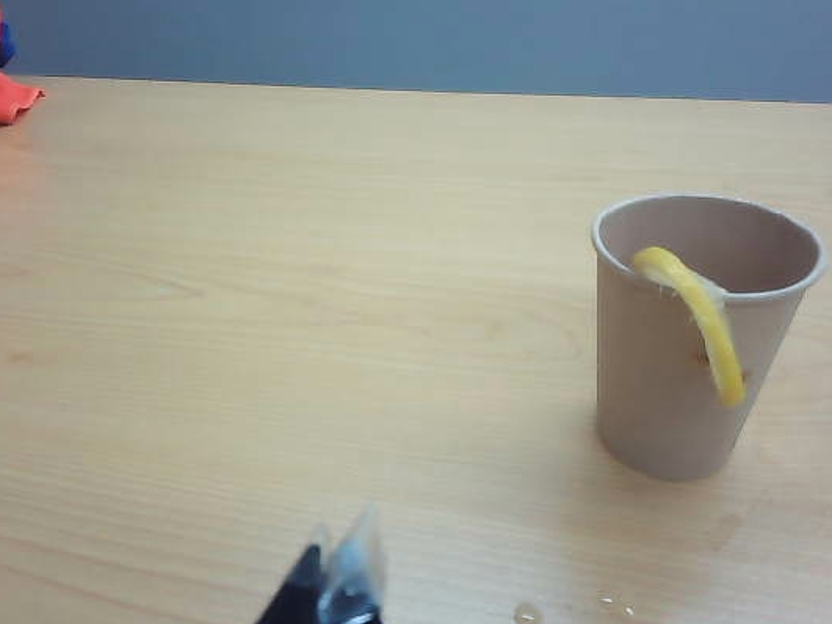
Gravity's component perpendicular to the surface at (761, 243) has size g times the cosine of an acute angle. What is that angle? 81 degrees
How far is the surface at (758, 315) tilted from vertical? 2 degrees
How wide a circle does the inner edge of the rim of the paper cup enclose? 7.1 centimeters
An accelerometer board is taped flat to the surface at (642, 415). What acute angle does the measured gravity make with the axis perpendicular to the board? 81 degrees
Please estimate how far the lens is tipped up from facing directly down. 55 degrees
